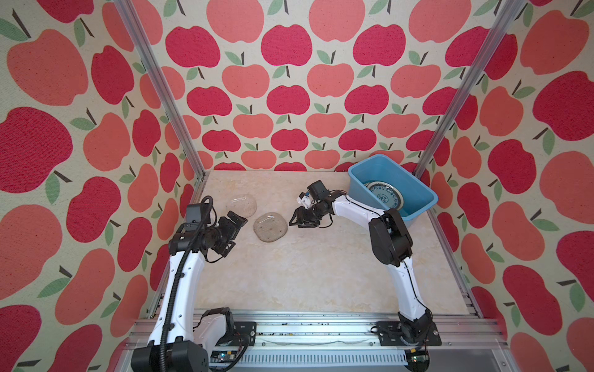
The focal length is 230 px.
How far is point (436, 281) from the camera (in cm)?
87.9
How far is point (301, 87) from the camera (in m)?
0.933
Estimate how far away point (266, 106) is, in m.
0.993
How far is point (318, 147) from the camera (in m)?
1.154
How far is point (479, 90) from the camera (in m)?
0.852
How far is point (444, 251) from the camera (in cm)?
96.3
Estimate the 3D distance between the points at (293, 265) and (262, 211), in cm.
29.4
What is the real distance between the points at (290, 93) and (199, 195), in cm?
67.1
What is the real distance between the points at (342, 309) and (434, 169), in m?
0.818
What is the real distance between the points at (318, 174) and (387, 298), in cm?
67.0
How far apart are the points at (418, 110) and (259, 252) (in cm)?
92.8
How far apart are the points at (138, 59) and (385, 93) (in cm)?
94.4
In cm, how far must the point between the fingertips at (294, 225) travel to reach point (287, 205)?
15.3
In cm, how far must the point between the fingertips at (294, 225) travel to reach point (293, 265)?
16.2
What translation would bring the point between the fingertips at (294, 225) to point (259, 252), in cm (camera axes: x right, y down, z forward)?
-14.6, 10.8, -2.3
